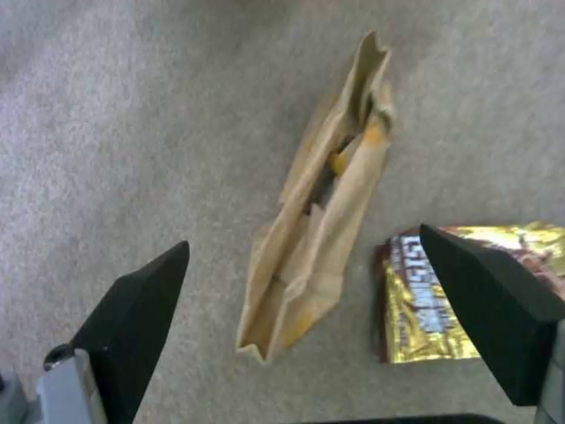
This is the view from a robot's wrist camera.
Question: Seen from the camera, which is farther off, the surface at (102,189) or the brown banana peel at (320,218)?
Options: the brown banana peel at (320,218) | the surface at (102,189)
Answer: the surface at (102,189)

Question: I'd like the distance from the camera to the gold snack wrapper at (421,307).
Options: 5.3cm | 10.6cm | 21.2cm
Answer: 21.2cm

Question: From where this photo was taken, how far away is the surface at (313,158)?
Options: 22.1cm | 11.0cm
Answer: 22.1cm

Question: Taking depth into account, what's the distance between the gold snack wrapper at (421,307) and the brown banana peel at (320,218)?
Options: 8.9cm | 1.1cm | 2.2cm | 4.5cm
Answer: 8.9cm

